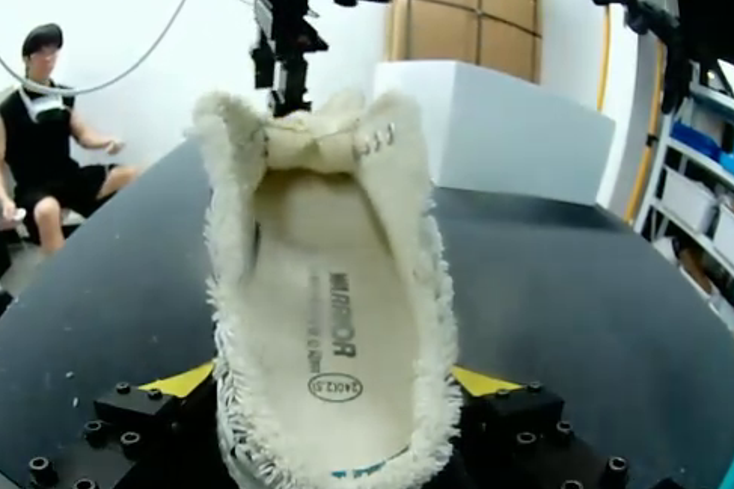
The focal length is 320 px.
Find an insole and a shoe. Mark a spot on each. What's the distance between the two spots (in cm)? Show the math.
Insole: pixel (353, 338), depth ≈ 11.8 cm
Shoe: pixel (339, 399), depth ≈ 9.7 cm
Gap across the image ≈ 1.6 cm
Depth gap = 11.8 − 9.7 = 2.1 cm
Total distance = √(gap across the image² + depth gap²) = √(1.6² + 2.1²) = 2.6 cm
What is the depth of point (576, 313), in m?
0.16
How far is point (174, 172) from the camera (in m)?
0.35
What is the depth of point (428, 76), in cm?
33.1
